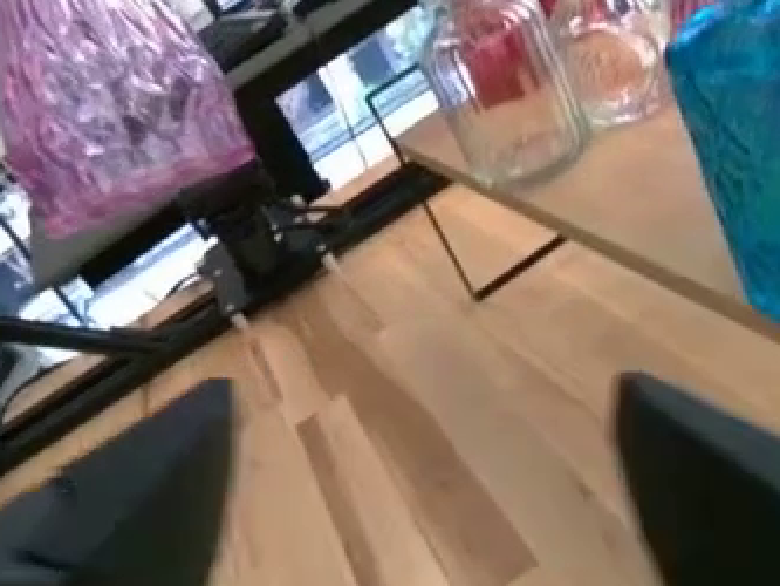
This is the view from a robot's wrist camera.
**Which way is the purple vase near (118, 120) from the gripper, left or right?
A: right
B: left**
B

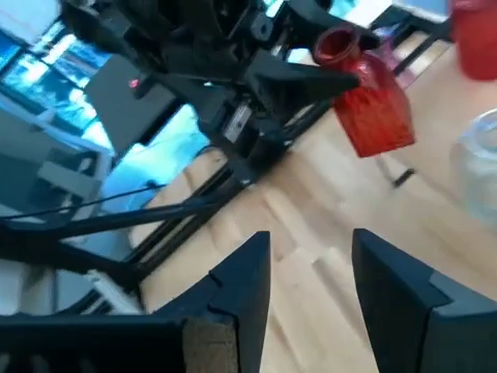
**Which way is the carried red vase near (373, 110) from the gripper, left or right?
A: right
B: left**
A

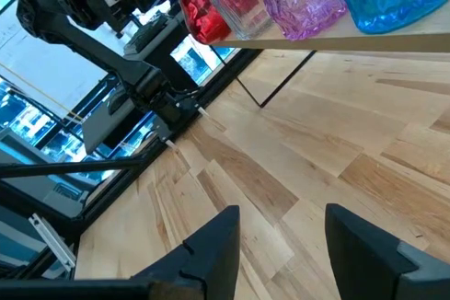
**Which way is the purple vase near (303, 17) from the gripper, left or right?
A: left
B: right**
B

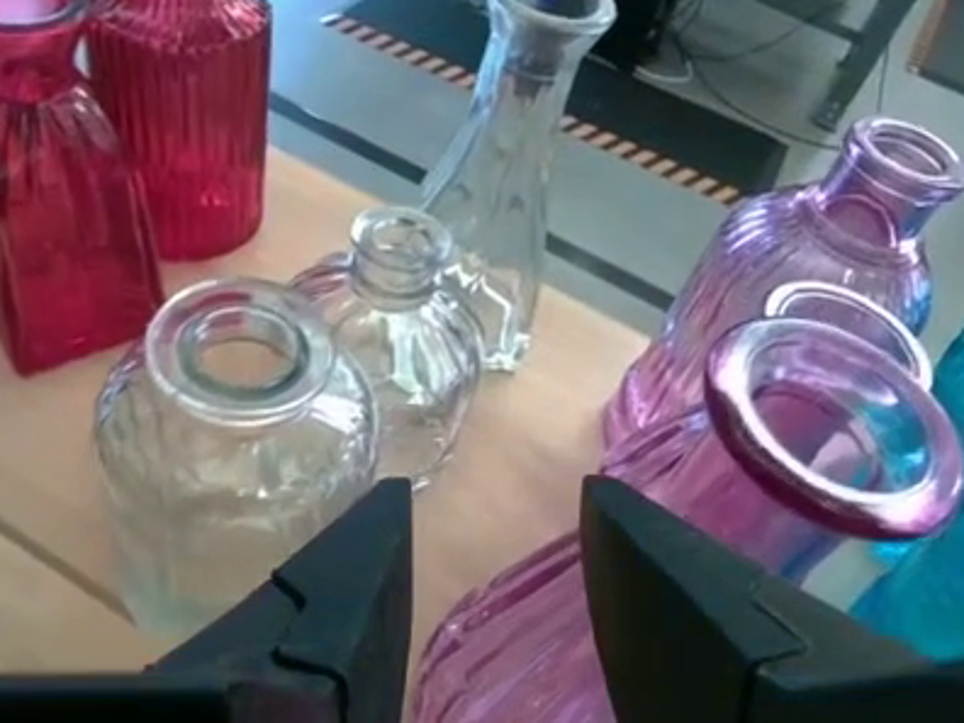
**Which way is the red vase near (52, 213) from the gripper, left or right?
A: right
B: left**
B

